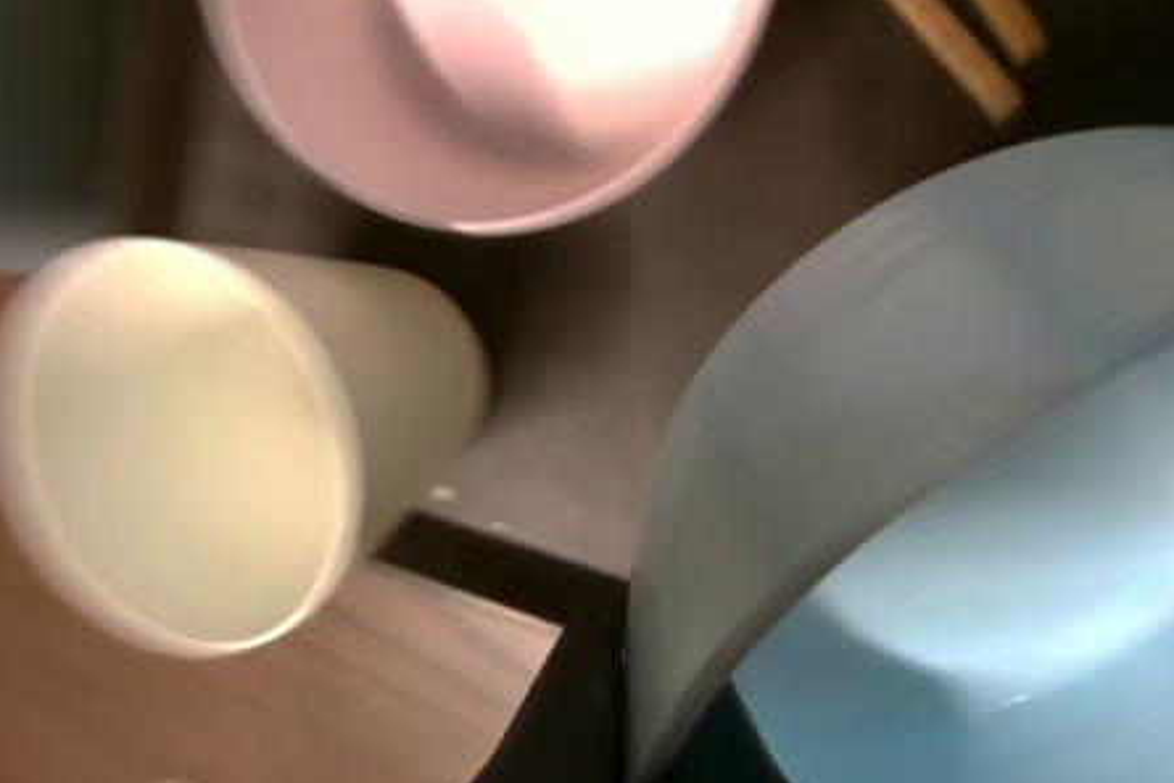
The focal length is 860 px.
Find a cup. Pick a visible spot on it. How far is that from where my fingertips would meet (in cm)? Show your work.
Where the fingertips would meet: pixel (621, 674), depth ~ 9.5 cm
Cup: pixel (141, 394), depth ~ 17.2 cm
Forward = object depth - fingertip depth = 17.2 - 9.5 = 7.7 cm
Right of the fingertips ~ -9.7 cm
Down from the fingertips ~ -2.8 cm
Straight-line distance = sqrt(forward**2 + right**2 + down**2) = sqrt(7.7**2 + (-9.7)**2 + (-2.8)**2) = 12.7 cm
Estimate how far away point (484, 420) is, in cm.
23.1
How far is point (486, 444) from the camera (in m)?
0.232
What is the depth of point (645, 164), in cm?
16.3
